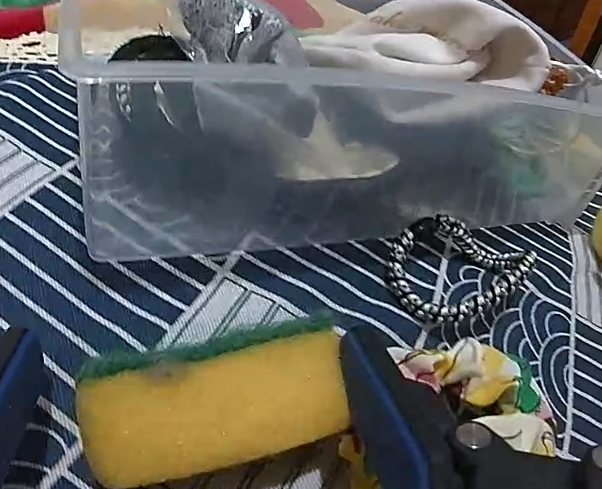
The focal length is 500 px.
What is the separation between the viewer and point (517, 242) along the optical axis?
0.228 m

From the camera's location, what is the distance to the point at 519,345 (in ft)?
0.607

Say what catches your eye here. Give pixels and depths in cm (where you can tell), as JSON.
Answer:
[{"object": "blue patterned cloth", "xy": [45, 251], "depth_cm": 14.6}, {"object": "clear plastic bin", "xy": [355, 202]}, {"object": "black-and-white braided cord", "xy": [452, 275]}, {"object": "floral scrunchie", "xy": [485, 389], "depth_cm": 14.0}]

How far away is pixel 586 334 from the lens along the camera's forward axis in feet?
0.659

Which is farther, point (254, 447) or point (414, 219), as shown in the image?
point (414, 219)

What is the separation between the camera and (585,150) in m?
0.203

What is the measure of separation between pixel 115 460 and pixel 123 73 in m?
0.086

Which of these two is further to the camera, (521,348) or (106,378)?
(521,348)

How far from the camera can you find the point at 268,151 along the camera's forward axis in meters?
0.138

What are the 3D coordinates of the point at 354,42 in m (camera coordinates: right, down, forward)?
(0.025, -0.082, 0.195)

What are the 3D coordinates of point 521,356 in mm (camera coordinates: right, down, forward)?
(89, 44, 182)

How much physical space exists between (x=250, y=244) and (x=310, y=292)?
0.087ft

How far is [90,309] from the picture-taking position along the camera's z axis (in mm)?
140

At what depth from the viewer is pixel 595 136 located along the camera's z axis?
0.643 ft

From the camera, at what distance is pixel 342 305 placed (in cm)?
17.2

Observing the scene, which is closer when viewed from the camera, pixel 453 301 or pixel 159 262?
pixel 159 262

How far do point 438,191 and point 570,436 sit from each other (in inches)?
4.29

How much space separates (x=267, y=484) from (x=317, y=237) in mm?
88
